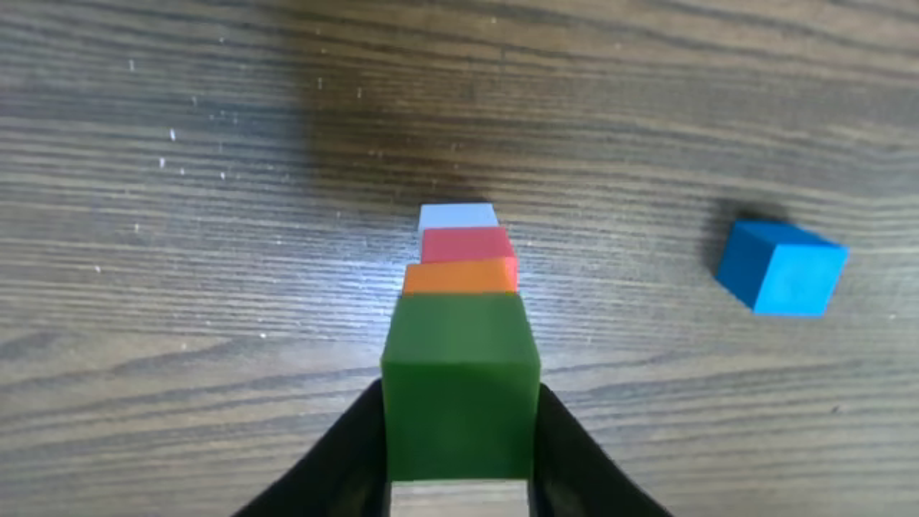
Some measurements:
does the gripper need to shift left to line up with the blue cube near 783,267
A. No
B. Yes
A
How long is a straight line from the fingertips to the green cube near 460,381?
2.2 centimetres
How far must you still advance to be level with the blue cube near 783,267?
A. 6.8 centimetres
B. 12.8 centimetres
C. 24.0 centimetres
A
